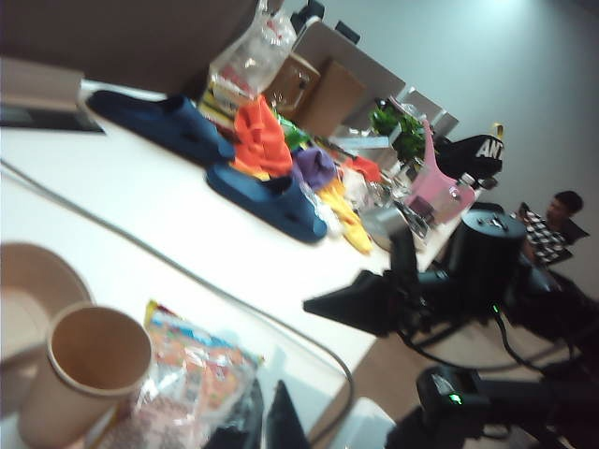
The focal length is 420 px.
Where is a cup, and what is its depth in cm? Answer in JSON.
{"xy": [94, 364], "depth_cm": 35.3}
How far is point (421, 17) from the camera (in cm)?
407.2
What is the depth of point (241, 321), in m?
0.572
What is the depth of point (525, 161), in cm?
420.4
